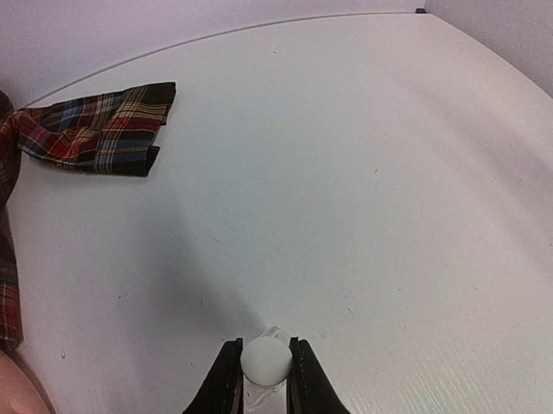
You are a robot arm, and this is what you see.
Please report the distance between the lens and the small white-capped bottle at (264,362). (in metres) Estimated at 0.076 metres.
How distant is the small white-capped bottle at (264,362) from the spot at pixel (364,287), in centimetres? Close to 12.0 centimetres.
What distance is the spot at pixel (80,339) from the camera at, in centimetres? 15.4 centimetres or so.
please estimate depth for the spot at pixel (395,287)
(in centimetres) 17.7 centimetres.
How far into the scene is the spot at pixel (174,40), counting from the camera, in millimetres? 420 millimetres.
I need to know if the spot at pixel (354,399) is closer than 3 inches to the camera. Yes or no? No.
